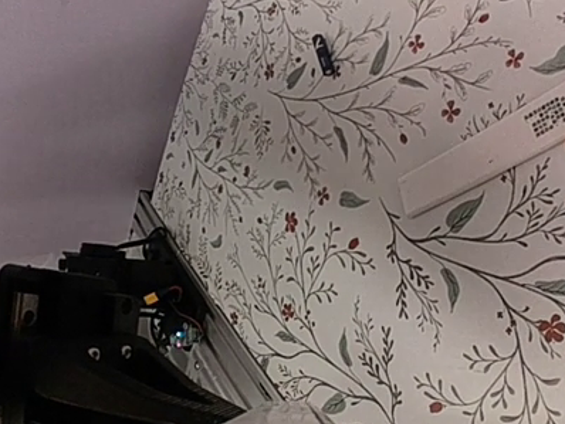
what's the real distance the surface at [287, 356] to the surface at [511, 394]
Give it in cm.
roughly 21.0 cm
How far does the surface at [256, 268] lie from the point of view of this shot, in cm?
Maybe 45.8 cm.
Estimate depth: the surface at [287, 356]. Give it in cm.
Estimated at 40.2 cm.
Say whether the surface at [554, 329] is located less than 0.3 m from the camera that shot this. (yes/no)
yes
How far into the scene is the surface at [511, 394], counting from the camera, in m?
It's about 0.232 m away.
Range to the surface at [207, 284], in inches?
Looks like 21.2 in.
